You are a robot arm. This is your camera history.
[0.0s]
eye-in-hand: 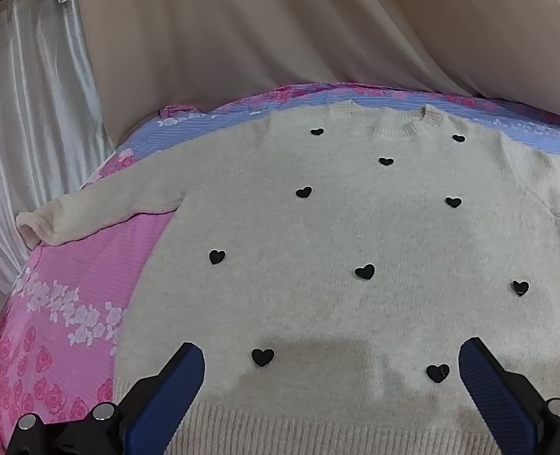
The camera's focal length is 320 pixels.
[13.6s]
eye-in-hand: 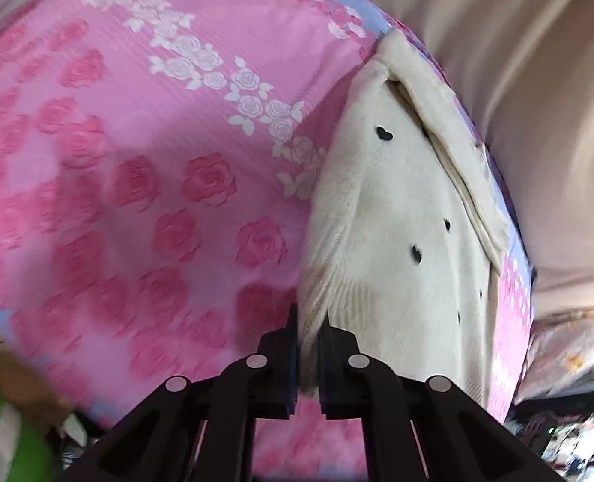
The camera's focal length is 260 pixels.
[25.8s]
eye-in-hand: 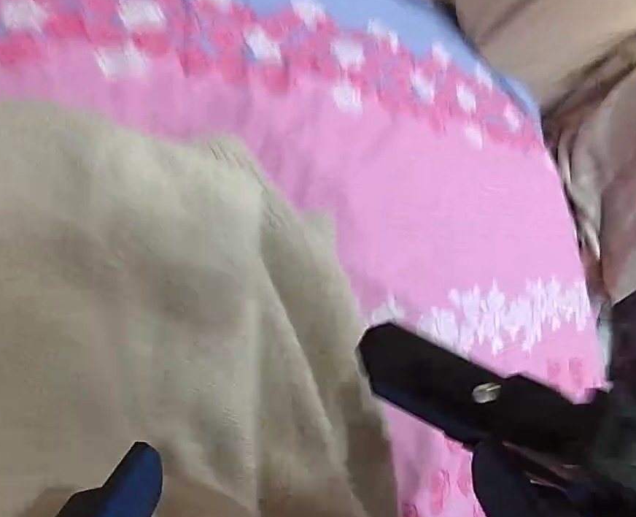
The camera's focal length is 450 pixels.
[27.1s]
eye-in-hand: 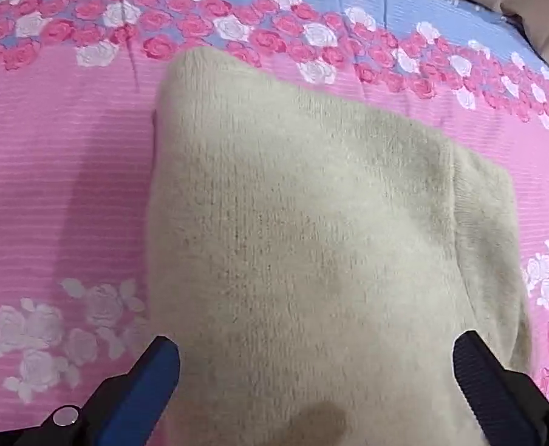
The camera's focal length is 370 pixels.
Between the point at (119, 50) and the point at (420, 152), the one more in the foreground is the point at (420, 152).
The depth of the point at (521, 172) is 35 cm.
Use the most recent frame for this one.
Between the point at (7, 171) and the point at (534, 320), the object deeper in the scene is the point at (534, 320).
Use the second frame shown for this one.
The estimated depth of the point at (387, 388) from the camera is 7 cm.
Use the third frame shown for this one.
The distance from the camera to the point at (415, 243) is 33 cm.
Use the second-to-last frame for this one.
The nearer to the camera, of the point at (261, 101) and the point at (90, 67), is the point at (90, 67).
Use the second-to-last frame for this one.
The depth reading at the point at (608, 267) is 59 cm.
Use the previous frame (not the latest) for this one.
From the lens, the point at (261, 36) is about 33 cm away.
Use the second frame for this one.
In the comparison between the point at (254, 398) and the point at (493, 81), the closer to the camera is the point at (254, 398).
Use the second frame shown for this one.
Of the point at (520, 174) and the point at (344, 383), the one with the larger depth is the point at (520, 174).
